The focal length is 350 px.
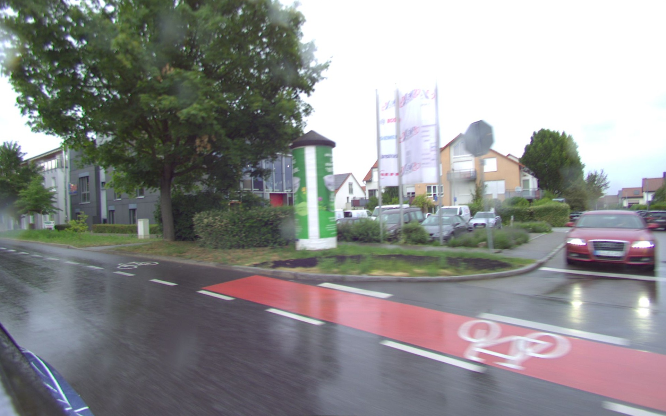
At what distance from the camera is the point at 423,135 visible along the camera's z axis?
45.5 ft

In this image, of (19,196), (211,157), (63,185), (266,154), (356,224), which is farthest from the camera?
(63,185)

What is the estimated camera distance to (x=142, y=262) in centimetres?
1008

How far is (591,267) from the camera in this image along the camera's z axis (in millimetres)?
8310

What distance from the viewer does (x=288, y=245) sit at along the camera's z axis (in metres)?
11.5

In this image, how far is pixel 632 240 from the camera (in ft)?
25.8

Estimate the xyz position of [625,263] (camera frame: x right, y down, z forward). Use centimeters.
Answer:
(691, 128, 802)

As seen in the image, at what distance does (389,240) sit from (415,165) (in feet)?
10.2

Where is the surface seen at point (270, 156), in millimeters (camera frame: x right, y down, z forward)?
(-2128, -1826, 12807)

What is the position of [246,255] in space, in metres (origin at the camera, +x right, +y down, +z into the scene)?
(-2.29, 1.32, 9.68)

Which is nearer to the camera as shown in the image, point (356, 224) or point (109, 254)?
point (109, 254)

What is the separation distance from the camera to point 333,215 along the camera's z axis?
9996mm

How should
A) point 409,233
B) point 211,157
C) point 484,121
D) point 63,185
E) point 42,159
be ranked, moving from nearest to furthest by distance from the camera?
point 484,121 → point 211,157 → point 409,233 → point 63,185 → point 42,159

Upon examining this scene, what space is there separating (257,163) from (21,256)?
32.9 ft

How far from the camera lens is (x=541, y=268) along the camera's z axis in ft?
27.0

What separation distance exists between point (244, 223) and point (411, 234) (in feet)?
22.4

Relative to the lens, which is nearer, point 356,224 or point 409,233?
point 409,233

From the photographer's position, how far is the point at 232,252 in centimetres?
1039

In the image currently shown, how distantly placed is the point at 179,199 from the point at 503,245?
1230 centimetres

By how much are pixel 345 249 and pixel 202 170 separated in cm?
968

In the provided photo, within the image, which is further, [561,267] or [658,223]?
[658,223]

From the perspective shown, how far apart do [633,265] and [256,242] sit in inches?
385

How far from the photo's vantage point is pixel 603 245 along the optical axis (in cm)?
826
